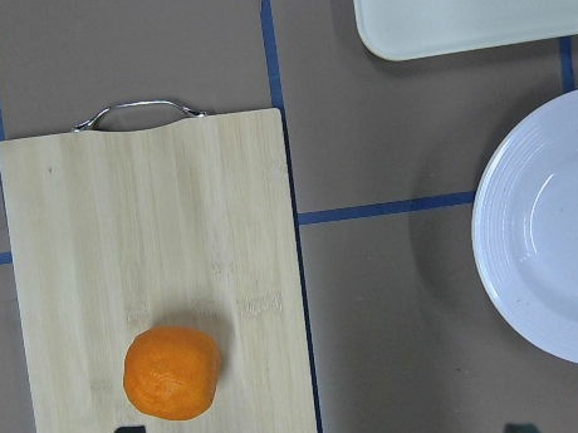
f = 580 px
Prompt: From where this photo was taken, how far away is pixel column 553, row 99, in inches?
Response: 18.0 in.

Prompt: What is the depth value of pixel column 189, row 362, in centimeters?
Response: 43.1 cm.

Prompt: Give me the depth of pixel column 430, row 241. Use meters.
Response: 0.496 m.

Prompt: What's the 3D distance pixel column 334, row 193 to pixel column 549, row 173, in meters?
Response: 0.173 m.

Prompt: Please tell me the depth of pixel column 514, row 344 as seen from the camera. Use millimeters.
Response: 499 mm.

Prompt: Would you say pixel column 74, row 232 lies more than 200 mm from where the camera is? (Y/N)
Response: Y.

